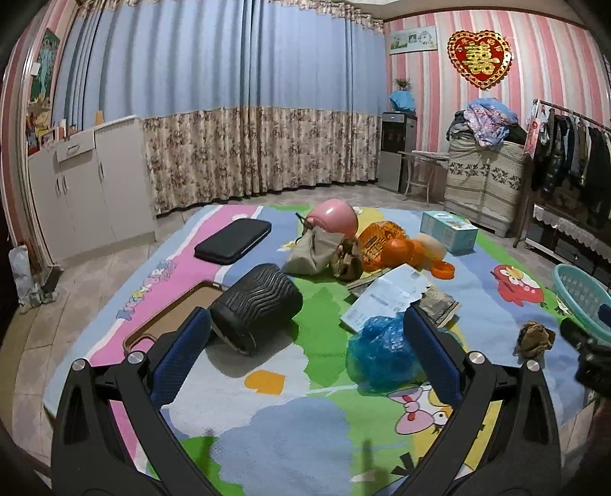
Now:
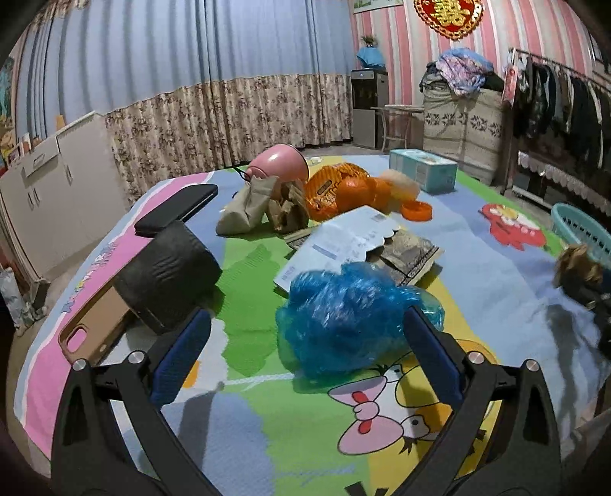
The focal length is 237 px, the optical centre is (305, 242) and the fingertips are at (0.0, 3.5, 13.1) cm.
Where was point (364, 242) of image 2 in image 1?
[408, 295]
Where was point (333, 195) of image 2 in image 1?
[378, 250]
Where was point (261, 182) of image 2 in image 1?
[327, 235]
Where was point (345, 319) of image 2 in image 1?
[403, 347]
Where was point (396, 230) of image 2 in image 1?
[428, 286]
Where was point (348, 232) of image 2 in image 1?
[396, 287]
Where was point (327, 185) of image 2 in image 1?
[372, 240]
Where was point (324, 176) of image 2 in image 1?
[371, 233]
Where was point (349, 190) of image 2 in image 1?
[393, 250]
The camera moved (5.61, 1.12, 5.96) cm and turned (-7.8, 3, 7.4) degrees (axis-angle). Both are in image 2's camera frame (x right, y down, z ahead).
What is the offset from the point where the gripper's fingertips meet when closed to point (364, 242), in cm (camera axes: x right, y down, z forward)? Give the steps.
Same point in image 1: (408, 295)
Lens distortion: too large to triangulate
Estimated depth ≈ 18.5 cm
Right of the camera = (x - centre x) · depth / focal length = (364 - 305) · 18.5 / 237 = 4.6 cm
Down from the camera = (y - centre y) · depth / focal length = (242 - 242) · 18.5 / 237 = 0.0 cm
Offset = (right, down, depth) - fingertips = (4.6, 0.0, 18.5) - (0.0, 3.5, 13.1) = (4.6, -3.5, 5.4) cm
Between the fingers? no
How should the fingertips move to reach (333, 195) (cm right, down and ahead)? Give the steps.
Same point in image 1: (378, 250)
Lens distortion: too large to triangulate
Estimated depth ≈ 30.2 cm
Right of the camera ≈ 3.7 cm
Down from the camera ≈ -6.2 cm
Offset = (right, down, depth) - fingertips = (3.7, -6.2, 30.2) - (0.0, 3.5, 13.1) = (3.7, -9.7, 17.1) cm
Between the fingers? no
